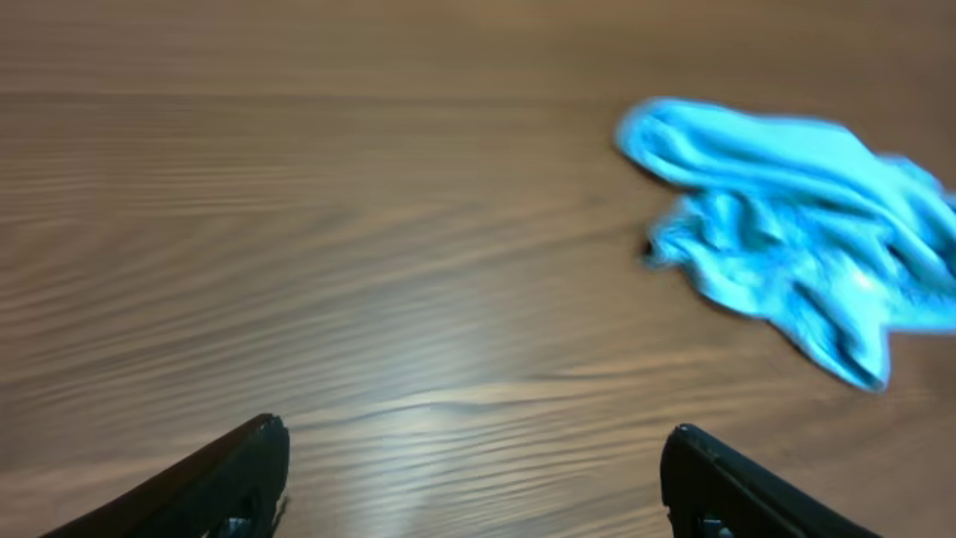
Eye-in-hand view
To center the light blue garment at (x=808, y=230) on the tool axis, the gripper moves 25 cm to the right and 6 cm down.
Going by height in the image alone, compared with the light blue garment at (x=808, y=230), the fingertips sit lower.
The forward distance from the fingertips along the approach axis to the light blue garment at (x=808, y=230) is 28 cm.
